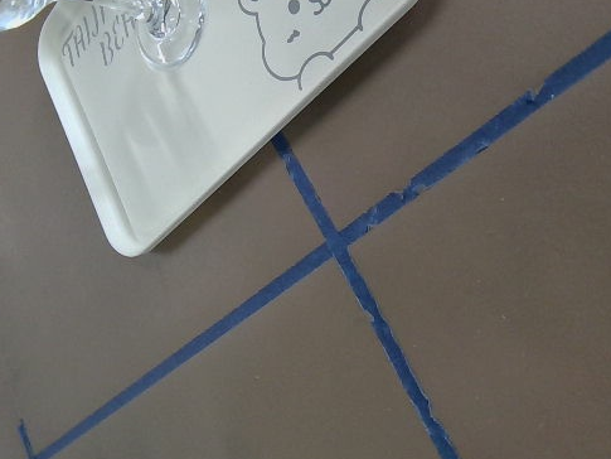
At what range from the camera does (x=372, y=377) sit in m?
0.325

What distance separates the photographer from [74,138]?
46.2 cm

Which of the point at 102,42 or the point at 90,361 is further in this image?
the point at 90,361

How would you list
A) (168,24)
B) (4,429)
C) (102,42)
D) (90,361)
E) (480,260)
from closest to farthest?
(480,260) → (168,24) → (102,42) → (90,361) → (4,429)

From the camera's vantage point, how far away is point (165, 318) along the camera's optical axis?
16.74 inches

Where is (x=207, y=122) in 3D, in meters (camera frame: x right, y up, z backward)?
(-0.066, 0.071, -0.387)

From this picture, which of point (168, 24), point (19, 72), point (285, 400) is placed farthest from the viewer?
point (19, 72)

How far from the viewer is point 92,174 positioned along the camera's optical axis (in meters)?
0.453

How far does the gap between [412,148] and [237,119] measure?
12.4cm

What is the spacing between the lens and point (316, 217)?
34.1cm

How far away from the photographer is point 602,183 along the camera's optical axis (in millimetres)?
251

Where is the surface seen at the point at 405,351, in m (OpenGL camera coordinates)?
(0.053, -0.064, -0.312)

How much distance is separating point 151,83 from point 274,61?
0.376 feet

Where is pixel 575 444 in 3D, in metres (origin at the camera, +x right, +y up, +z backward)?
(0.120, -0.096, -0.265)

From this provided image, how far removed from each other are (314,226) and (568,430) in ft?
0.539

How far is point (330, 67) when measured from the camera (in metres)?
0.325

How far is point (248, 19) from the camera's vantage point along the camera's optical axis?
362mm

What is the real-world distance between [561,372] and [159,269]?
10.86 inches

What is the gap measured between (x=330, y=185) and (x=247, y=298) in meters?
0.096

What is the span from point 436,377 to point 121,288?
0.855 ft

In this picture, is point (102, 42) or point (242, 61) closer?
point (242, 61)

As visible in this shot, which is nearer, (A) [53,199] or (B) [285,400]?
(B) [285,400]

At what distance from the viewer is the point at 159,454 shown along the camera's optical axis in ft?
1.434
